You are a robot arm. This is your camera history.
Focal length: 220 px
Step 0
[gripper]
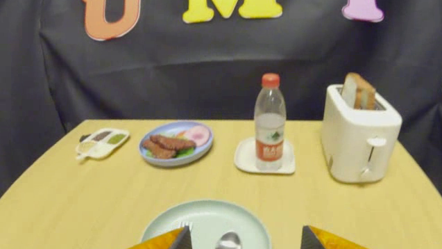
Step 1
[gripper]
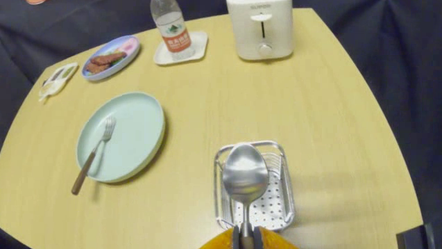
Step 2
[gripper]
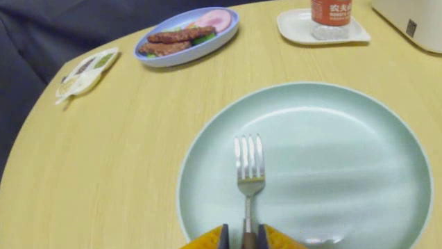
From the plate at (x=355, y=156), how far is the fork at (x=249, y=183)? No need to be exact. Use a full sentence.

Measured point to point, the plate at (x=355, y=156) and the fork at (x=249, y=183) are 4in apart.

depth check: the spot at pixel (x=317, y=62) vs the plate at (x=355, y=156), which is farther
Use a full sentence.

As for the spot at pixel (x=317, y=62) and the plate at (x=355, y=156), the farther away is the spot at pixel (x=317, y=62).

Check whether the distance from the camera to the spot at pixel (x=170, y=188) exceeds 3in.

Yes.

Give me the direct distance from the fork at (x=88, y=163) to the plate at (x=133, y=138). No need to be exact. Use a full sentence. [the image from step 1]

The plate at (x=133, y=138) lies at a distance from the fork at (x=88, y=163) of about 4in.

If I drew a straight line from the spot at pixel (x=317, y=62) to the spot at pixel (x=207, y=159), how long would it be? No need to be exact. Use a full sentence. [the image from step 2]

The distance from the spot at pixel (x=317, y=62) to the spot at pixel (x=207, y=159) is 8in.

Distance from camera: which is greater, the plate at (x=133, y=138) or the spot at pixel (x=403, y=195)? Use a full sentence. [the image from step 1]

Of the pair the plate at (x=133, y=138) and the spot at pixel (x=403, y=195), the one farther out is the plate at (x=133, y=138).

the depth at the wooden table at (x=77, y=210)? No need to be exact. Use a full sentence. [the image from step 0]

The image puts the wooden table at (x=77, y=210) at a depth of 16in.

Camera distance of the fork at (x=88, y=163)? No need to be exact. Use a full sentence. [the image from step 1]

The camera's distance to the fork at (x=88, y=163) comes out to 14in.

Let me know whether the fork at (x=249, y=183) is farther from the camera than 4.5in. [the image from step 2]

Yes.

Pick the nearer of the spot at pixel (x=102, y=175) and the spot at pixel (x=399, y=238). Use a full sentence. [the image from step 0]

Of the spot at pixel (x=102, y=175) and the spot at pixel (x=399, y=238), the shallower in depth is the spot at pixel (x=399, y=238).

